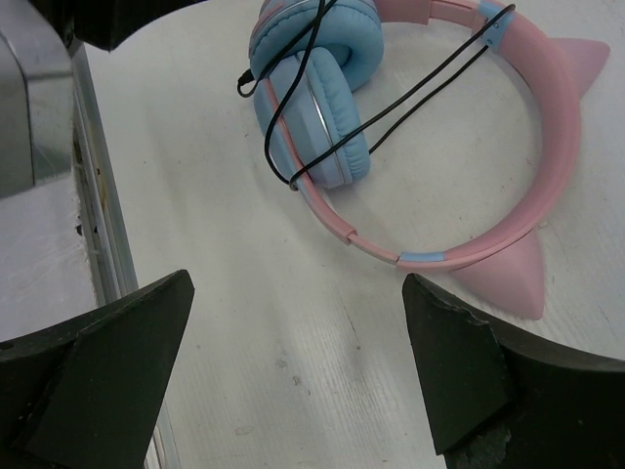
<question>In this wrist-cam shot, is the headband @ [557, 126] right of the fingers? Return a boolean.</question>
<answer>true</answer>
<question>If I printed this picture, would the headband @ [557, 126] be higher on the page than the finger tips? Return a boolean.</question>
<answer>True.</answer>
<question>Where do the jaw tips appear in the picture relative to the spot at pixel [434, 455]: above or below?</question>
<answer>The jaw tips appear above the spot at pixel [434, 455] in the picture.</answer>
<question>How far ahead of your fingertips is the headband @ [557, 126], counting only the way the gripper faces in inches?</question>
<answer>It's 3.9 inches.</answer>
